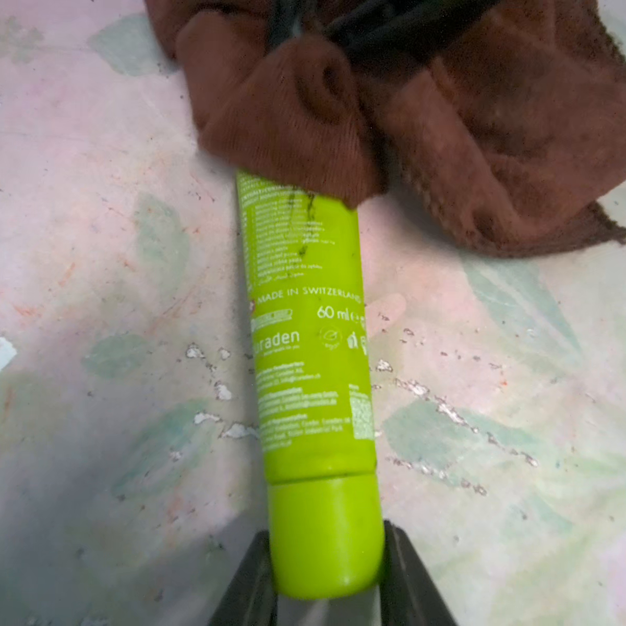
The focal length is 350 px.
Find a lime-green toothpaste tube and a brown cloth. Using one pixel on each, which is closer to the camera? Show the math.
Lime-green toothpaste tube: pixel (298, 227), depth ≈ 9.8 cm
Brown cloth: pixel (517, 122), depth ≈ 12.3 cm
Comparison: 9.8 < 12.3
Closer to the camera: lime-green toothpaste tube
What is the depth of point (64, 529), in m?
0.098
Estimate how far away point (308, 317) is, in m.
0.092
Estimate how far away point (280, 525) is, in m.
0.083
